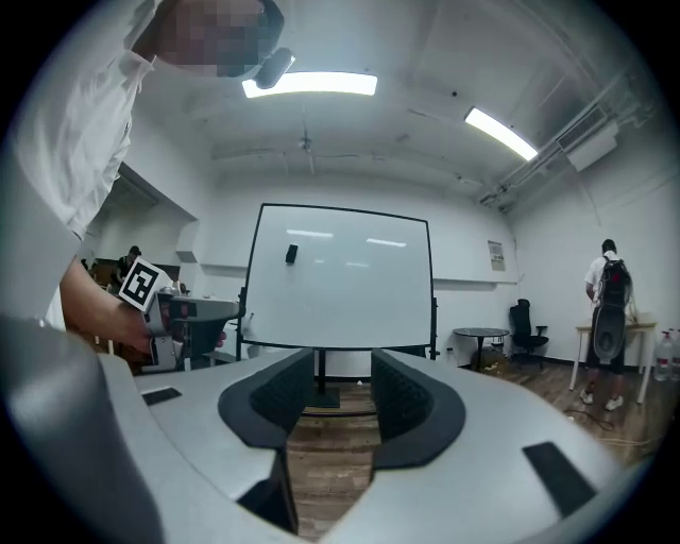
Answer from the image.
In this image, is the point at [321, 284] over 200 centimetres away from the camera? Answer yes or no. No
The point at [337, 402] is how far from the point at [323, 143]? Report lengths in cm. The actual distance between the point at [323, 143] and the point at [337, 402] is close to 332.6 centimetres.
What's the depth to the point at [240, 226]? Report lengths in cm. The camera is separated from the point at [240, 226] by 219.1 centimetres.
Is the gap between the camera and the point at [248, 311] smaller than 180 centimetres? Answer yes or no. Yes
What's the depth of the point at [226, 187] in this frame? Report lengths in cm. The range from the camera to the point at [226, 187] is 229.9 centimetres.
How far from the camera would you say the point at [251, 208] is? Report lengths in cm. The range from the camera to the point at [251, 208] is 225.2 centimetres.
